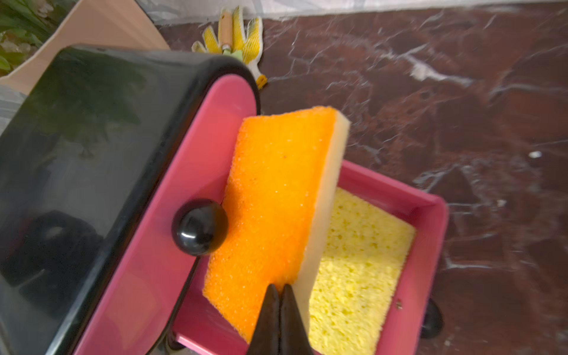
Query: Shove the yellow sponge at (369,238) away from the black knob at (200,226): does it go left or right in this picture?
Result: Right.
Query: If the photo were rotated 180 degrees, which side of the black knob would the yellow sponge be on, right or left?
Result: Left.
Query: If the yellow sponge and the black knob were towed in a line straight toward the camera, would the yellow sponge be in front?
Result: No.
Query: To get the black knob sharp after focusing on the yellow sponge, would the focus have to move closer in?
Result: Yes.
